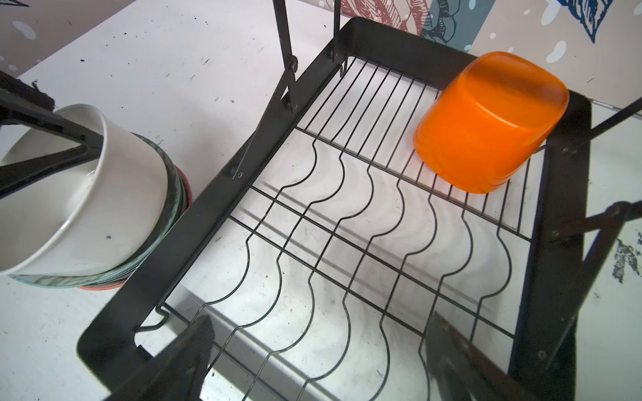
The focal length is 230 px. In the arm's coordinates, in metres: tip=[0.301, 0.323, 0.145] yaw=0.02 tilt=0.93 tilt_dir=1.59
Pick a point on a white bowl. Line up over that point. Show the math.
White bowl: pixel (77, 222)
Where the gripper would land: (316, 321)
Error right in the picture ~ -0.133 m
Error up in the picture ~ 0.048 m
Picture right, in the arm's axes = (cos(yaw), sin(yaw)) = (cos(0.02), sin(0.02)) = (1.000, 0.020)
Picture up, in the arm's axes = (-sin(yaw), cos(yaw)) = (-0.020, 1.000)
Move = error right * picture right + error up * picture up = -0.133 * (1.000, 0.020) + 0.048 * (-0.020, 1.000) = (-0.134, 0.045) m
Goal = tip + move = (0.301, 0.323) + (-0.134, 0.045) = (0.167, 0.368) m
Length of the move = sqrt((-0.134)**2 + 0.045**2) = 0.141 m
Lined up before the move (within 0.02 m)? 0.141 >= 0.02, so no
